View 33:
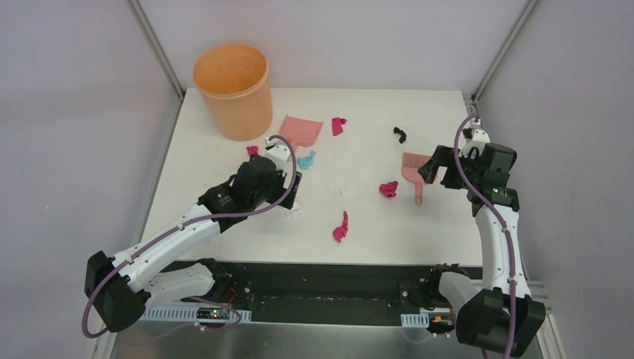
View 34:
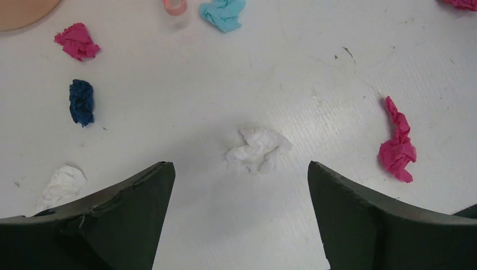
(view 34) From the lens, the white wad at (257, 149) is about 12 inches away.
